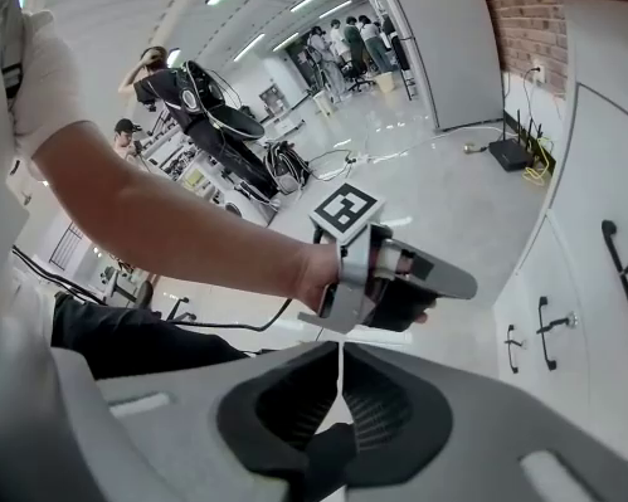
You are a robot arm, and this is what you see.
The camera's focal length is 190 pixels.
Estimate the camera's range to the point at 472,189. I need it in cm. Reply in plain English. Measured from the camera, the point at 472,189 is 68.5 cm away.
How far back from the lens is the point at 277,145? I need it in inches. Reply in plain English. The point at 277,145 is at a depth of 57.8 in.
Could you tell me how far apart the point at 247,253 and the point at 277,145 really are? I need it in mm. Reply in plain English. Measured in 3D, the distance from the point at 247,253 to the point at 277,145 is 1566 mm.
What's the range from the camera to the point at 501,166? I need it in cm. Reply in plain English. From the viewpoint of this photo, the point at 501,166 is 63.0 cm away.
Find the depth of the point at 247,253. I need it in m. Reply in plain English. The distance from the camera to the point at 247,253 is 0.199 m.
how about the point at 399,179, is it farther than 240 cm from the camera Nope.
